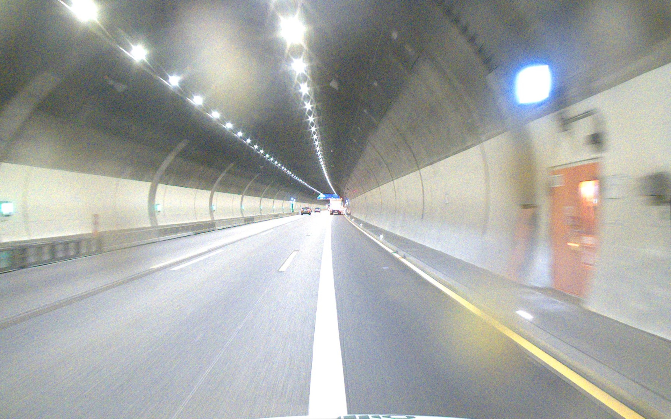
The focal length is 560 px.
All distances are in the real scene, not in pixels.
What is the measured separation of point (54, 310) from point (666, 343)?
8.01 meters

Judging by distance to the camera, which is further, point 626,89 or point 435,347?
point 626,89

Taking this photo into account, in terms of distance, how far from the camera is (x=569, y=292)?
31.2ft

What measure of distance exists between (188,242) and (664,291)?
67.5 ft

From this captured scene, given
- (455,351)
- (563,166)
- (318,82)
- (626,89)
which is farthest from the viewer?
(318,82)

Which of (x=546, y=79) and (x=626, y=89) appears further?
(x=546, y=79)

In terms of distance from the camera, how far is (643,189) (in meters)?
7.30

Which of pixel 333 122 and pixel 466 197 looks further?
pixel 333 122

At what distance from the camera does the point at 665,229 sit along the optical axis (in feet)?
22.2

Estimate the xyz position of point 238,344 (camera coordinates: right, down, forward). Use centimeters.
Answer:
(-117, 150, 643)

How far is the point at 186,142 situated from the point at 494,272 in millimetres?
32331

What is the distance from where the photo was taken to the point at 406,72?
17.1 m

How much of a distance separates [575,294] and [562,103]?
3.01 metres

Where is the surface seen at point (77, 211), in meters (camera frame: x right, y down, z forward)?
(-13.32, 0.25, 28.47)

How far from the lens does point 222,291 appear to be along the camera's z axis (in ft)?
34.3

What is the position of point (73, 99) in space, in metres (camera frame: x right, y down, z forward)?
(-11.04, -4.20, 23.31)

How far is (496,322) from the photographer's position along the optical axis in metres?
7.72

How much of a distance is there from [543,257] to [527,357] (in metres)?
4.66

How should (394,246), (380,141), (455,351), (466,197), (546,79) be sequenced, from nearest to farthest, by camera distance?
(455,351), (546,79), (466,197), (394,246), (380,141)

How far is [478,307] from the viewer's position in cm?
887

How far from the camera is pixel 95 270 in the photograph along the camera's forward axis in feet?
44.6

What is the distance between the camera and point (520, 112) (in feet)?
36.1

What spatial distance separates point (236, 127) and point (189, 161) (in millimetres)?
4481
